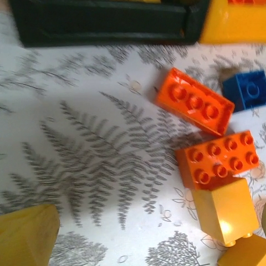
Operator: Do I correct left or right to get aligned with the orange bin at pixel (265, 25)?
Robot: right
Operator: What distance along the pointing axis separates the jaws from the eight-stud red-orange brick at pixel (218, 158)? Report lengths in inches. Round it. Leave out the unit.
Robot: 3
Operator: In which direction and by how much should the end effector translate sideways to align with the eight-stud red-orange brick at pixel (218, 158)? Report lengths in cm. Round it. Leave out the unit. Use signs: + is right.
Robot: +5
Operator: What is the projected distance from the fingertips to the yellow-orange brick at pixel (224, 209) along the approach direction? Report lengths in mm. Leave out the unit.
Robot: 43
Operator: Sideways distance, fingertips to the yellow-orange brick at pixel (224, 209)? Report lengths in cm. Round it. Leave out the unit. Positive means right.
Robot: +5
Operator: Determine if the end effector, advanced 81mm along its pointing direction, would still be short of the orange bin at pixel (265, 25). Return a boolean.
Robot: true
